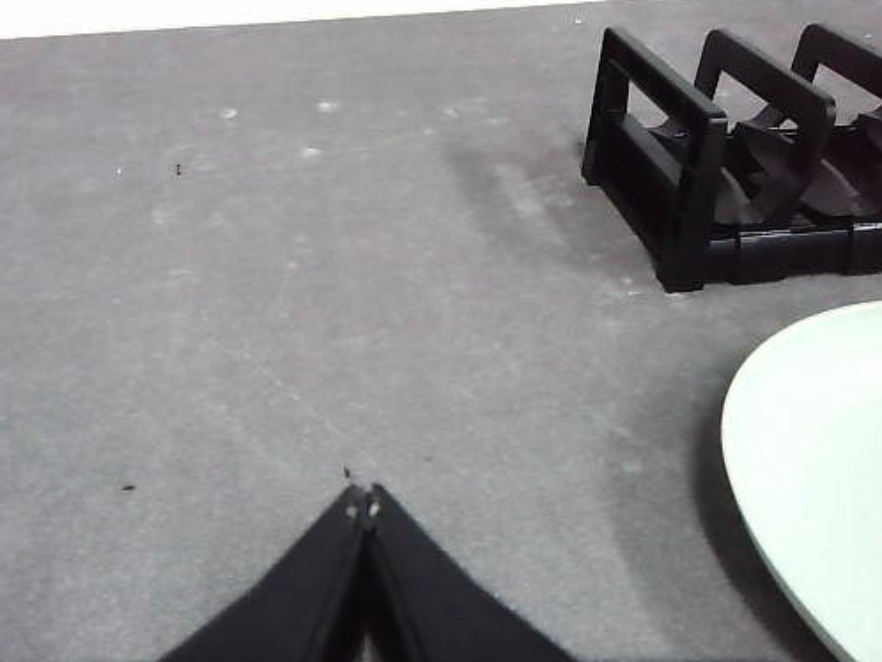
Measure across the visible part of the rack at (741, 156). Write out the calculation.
Actual size ≈ 11.1 cm
Edges: (747, 42), (752, 281)
Apparent size = sqrt((752 - 747)^2 + (281 - 42)^2) = 239 px
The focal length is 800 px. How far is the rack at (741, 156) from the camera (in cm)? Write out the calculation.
Depth = focal length * actual size / apparent size = 800 * 11.1 / 239 = 37.2 cm
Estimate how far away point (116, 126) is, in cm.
50.0
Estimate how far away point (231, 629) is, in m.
0.09
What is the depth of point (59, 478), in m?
0.27
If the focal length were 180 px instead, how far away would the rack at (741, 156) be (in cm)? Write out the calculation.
Depth = focal length * actual size / apparent size = 180 * 11.1 / 239 = 8.4 cm
